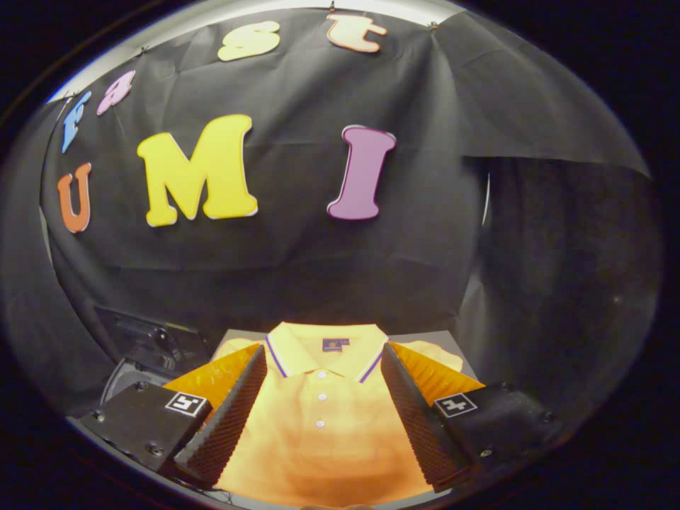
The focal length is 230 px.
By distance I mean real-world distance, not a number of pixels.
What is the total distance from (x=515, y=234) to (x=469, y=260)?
0.619 ft

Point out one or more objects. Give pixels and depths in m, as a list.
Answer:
- black cloth wall (294, 255): 0.651 m
- orange polo shirt (323, 418): 0.193 m

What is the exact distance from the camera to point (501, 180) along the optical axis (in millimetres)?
467

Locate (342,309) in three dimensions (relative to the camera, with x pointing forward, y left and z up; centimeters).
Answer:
(75.2, -0.9, -20.6)

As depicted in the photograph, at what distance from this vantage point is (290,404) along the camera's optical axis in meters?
0.208

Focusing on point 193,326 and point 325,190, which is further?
point 193,326

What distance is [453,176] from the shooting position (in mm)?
543

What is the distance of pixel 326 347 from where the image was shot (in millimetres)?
329

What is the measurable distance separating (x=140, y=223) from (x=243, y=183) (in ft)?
1.258

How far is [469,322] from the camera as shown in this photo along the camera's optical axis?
0.639 m

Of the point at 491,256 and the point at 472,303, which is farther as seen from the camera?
the point at 472,303

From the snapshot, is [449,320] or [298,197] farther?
[449,320]

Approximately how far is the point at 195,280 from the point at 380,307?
617 mm

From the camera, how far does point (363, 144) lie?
529mm

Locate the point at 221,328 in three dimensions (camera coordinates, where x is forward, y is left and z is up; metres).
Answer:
(0.718, 0.425, -0.300)

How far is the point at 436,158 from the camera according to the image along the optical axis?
0.542 m

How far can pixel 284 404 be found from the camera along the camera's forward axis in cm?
20.5

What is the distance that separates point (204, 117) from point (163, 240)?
42.1cm
